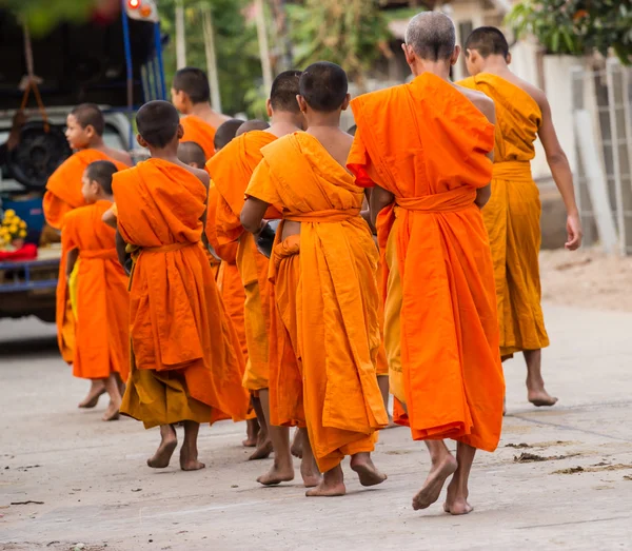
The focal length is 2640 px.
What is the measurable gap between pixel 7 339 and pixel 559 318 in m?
8.74

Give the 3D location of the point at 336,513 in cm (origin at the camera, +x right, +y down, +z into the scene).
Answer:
(8, 90, 996)

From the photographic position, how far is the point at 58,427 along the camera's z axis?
16.7 metres

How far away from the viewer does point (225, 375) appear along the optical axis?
1354 centimetres

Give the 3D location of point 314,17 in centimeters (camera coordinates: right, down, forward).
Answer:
(-4, -609, 6219)

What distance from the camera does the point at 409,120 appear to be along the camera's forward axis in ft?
31.7

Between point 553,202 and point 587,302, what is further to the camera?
point 553,202

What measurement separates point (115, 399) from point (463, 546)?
29.9ft

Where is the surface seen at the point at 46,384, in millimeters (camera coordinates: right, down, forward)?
(-2192, 884, 21469)

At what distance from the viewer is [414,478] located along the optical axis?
36.9 feet

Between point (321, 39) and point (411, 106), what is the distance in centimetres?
5242

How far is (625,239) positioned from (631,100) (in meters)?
1.66

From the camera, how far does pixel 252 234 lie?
12359 mm

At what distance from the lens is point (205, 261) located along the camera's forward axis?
13578mm

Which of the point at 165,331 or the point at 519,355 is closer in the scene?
the point at 165,331

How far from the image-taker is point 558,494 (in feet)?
32.3

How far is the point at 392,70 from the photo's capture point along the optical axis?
7350 centimetres

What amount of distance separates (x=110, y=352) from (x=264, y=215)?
6.50 m

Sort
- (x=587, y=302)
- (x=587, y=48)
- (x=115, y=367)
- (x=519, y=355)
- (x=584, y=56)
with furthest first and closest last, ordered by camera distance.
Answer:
(x=584, y=56) → (x=587, y=48) → (x=587, y=302) → (x=519, y=355) → (x=115, y=367)

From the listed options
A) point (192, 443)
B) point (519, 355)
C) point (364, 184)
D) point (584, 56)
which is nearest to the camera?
point (364, 184)

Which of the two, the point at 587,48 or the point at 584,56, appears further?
the point at 584,56

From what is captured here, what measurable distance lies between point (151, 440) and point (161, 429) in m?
1.95

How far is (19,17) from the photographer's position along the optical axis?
14.7 ft
